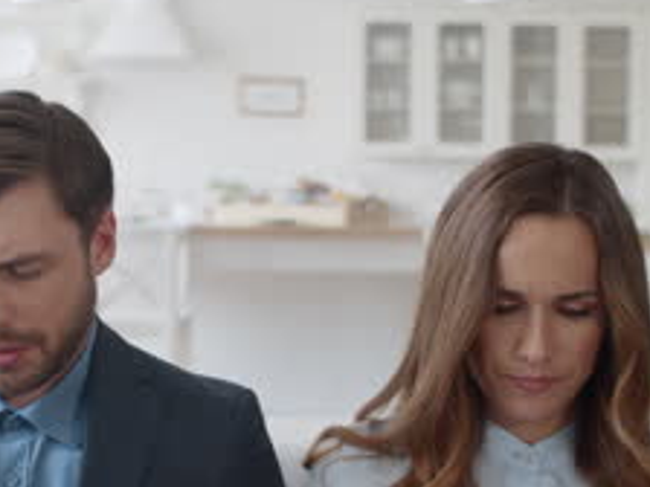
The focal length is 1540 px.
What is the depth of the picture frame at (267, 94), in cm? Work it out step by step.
Endpoints: (236, 95), (306, 97)
Actual span ≈ 36.4 cm
Apparent span = sqrt((306 - 236)^2 + (97 - 95)^2) = 70 px
Depth = focal length * actual span / apparent span = 1540 * 36.4 / 70 = 800.8 cm
